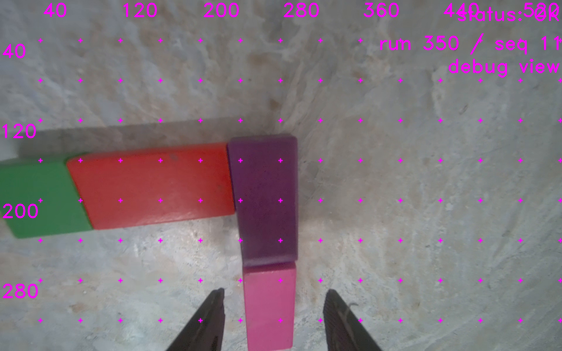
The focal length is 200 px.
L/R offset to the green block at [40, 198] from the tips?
9.4 cm to the left
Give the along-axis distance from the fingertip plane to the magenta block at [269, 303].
0.9 cm
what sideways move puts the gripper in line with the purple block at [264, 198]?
0.5 cm to the left
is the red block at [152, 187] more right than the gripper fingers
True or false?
false
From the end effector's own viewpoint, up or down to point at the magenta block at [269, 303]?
down
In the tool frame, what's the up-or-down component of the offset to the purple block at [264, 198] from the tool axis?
4.2 cm up
